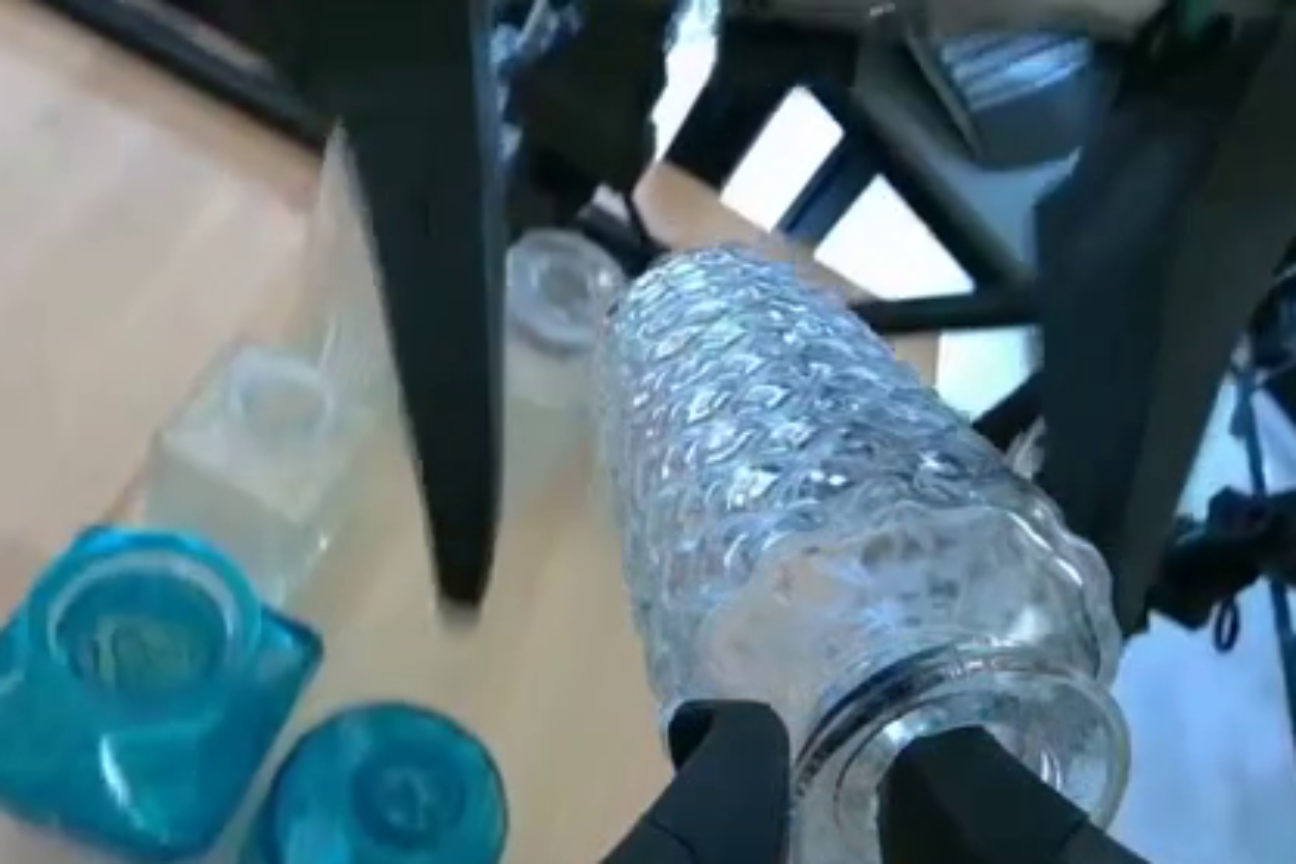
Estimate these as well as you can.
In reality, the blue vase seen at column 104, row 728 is 6.6 centimetres wide.
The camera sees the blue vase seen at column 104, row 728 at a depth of 22.0 centimetres.
